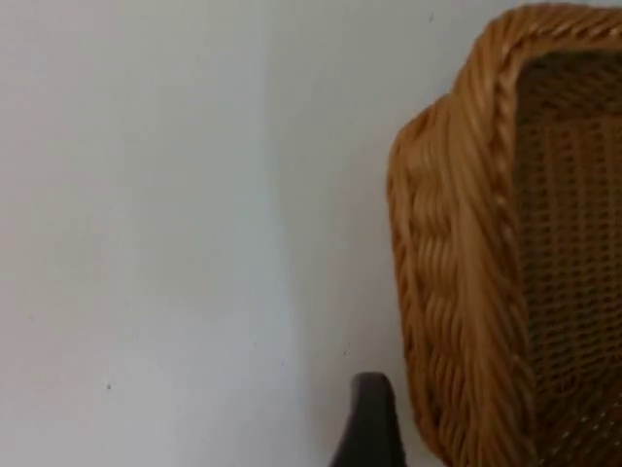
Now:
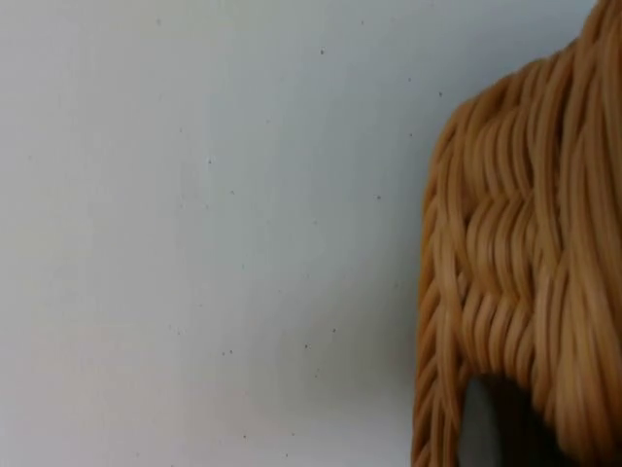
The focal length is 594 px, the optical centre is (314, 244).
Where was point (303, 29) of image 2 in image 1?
out of view
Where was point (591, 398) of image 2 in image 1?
on the gripper
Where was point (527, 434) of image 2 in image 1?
on the gripper
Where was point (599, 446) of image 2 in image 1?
on the gripper
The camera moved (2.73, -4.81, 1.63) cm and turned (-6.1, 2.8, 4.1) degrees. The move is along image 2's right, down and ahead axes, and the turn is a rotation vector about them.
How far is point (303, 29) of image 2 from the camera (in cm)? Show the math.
In image 1: out of view, so can't triangulate
Estimated depth: about 20.0 cm
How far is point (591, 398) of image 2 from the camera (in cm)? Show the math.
In image 1: it moves with the camera, so can't triangulate
Estimated depth: about 8.4 cm
